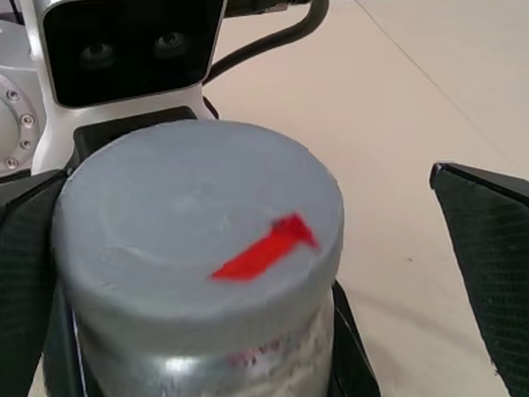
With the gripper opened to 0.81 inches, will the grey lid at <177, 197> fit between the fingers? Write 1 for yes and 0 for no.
0
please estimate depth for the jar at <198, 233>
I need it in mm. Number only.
76
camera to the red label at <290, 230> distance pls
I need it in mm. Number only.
76
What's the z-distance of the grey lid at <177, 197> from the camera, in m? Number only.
0.082
